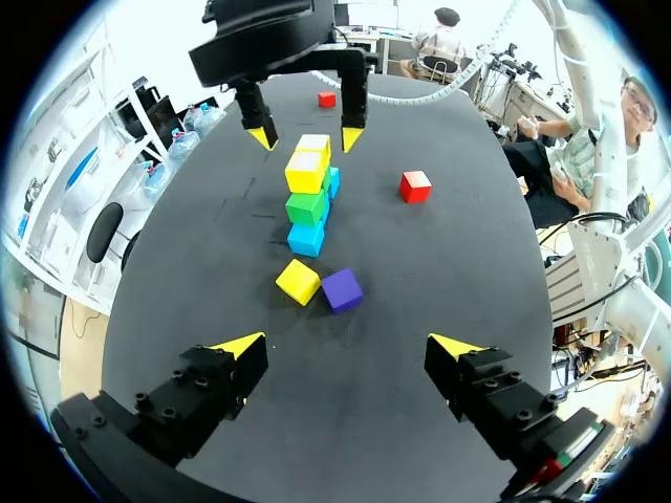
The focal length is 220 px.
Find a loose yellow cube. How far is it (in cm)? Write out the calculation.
Pixel: (298, 281)
Edge pixels: (288, 296), (309, 268)
Apparent size = sqrt((309 - 288)^2 + (296 - 268)^2) = 35 px
Real size: about 3.3 cm
Depth = focal length * real size / apparent size = 220 * 3.3 / 35 = 20.7 cm
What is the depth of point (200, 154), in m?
0.355
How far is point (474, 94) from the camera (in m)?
1.678
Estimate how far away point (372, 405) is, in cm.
17.5
